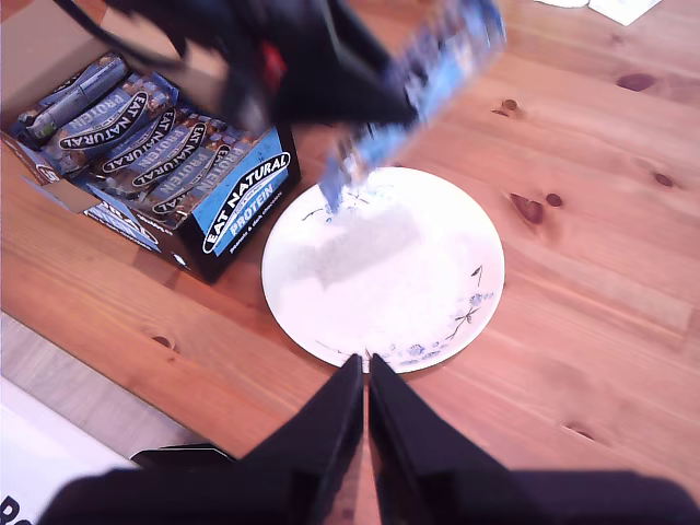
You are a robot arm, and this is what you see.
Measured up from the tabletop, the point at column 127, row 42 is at 3 in.
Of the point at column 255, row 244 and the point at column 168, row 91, the point at column 168, row 91 is higher.
